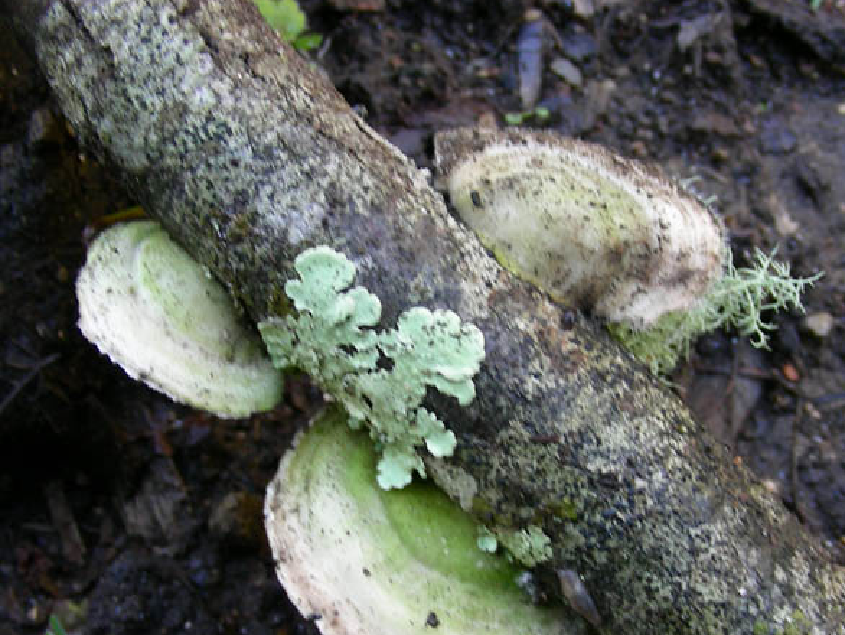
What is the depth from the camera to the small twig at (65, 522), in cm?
38.8
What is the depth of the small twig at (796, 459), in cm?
40.8
